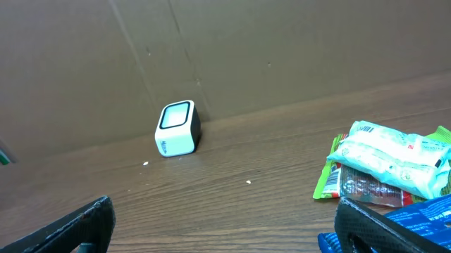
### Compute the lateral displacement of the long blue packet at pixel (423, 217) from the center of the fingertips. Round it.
17 centimeters to the right

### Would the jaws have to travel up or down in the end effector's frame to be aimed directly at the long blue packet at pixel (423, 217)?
down

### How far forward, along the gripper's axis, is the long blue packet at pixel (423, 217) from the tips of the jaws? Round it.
7 centimeters

